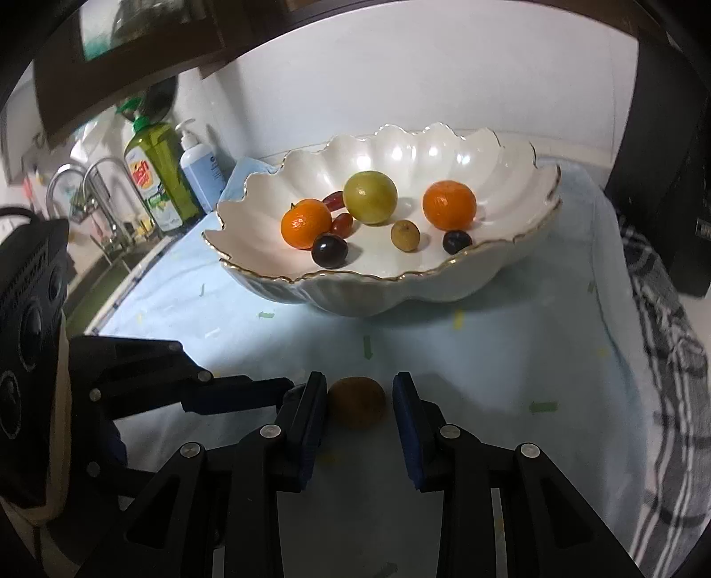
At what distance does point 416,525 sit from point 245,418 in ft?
0.35

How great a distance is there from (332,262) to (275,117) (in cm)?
29.2

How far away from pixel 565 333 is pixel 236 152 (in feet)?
1.65

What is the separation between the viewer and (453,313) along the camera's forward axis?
0.513ft

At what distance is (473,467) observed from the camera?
6.1 cm

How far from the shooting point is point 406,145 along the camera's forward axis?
276 mm

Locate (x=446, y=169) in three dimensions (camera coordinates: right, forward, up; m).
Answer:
(0.092, 0.254, 0.144)

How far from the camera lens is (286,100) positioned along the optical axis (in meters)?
0.29

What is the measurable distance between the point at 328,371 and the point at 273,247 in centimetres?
13.0

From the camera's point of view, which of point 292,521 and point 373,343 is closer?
point 292,521

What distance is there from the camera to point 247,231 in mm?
218

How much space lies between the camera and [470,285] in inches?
4.71

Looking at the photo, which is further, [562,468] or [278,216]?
[278,216]

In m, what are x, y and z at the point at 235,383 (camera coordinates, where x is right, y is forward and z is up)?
(-0.061, 0.121, -0.038)

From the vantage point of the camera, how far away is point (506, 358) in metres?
0.13

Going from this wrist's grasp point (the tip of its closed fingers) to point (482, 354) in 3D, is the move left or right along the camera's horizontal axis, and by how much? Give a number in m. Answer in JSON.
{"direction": "right", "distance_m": 0.064}

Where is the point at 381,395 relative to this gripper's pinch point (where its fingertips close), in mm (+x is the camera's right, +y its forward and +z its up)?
(9, -9, -4)

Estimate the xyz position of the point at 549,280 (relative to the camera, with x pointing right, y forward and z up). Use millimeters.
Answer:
(129, 155, 17)

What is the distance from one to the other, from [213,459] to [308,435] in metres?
0.03

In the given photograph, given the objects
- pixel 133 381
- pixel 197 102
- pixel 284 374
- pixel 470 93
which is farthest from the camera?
pixel 197 102

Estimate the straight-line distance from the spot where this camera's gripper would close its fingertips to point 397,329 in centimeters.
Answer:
4.3

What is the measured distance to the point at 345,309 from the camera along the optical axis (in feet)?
0.44

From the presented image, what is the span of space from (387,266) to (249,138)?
352 millimetres

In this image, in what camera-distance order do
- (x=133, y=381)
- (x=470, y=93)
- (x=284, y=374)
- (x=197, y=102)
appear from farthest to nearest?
(x=197, y=102)
(x=470, y=93)
(x=284, y=374)
(x=133, y=381)

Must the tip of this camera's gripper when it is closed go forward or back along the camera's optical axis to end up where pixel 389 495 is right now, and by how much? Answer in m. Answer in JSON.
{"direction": "back", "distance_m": 0.032}

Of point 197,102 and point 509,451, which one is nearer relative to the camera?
point 509,451

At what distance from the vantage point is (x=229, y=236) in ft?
0.63
